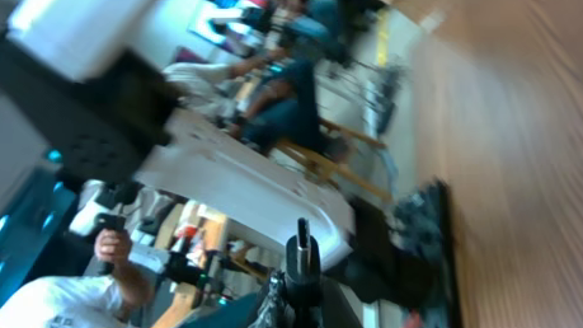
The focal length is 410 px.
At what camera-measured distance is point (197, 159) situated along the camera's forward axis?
1.020 feet

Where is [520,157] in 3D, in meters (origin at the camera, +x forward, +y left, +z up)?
(0.464, -0.267, 0.008)

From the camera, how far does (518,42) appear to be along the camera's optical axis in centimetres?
55.0

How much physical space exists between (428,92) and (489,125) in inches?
7.39

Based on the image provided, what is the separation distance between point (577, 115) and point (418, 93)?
13.08 inches

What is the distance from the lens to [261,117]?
1856 mm

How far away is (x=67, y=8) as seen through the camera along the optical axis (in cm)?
22.2

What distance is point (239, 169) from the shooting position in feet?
1.064

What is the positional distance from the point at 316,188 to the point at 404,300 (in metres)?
0.174

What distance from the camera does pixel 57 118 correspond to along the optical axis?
10.17 inches

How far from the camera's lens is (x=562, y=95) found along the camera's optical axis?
0.448 metres

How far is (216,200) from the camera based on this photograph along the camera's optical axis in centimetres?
33.4

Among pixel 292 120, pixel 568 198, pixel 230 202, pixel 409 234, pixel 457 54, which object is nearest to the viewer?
pixel 230 202

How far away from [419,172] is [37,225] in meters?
3.812

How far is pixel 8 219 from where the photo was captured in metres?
3.536

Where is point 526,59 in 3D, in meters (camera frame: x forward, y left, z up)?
(0.523, -0.313, 0.139)

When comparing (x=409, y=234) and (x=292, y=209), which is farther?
(x=409, y=234)

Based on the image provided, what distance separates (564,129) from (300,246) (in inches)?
17.65

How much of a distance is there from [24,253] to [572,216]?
4.059m

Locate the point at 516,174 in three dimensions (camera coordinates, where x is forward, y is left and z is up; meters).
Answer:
(0.457, -0.258, -0.012)

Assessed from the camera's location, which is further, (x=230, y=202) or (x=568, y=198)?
(x=568, y=198)

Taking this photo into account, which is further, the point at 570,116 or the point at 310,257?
the point at 570,116

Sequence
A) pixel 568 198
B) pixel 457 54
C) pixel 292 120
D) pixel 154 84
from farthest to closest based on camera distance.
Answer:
pixel 292 120 → pixel 457 54 → pixel 568 198 → pixel 154 84
